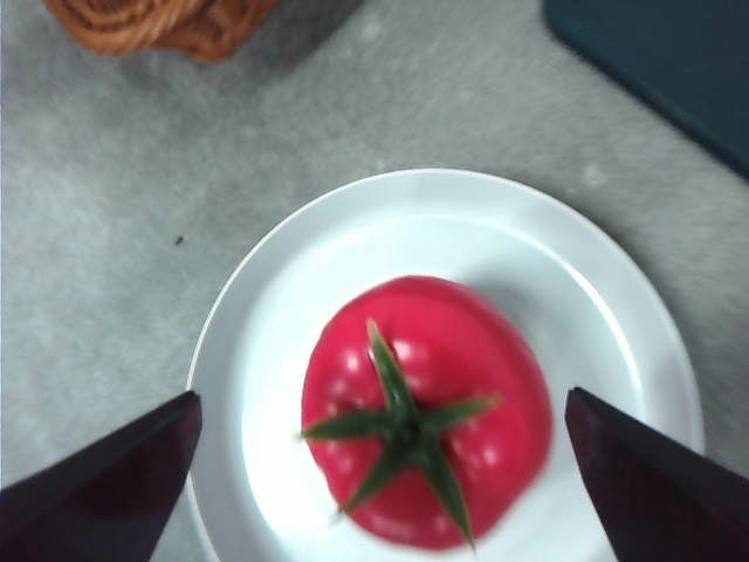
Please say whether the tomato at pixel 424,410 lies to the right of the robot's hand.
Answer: Yes.
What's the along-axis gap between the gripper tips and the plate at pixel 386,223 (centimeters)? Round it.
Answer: 11 centimeters.
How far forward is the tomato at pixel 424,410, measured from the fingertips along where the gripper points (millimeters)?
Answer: 17 millimeters.
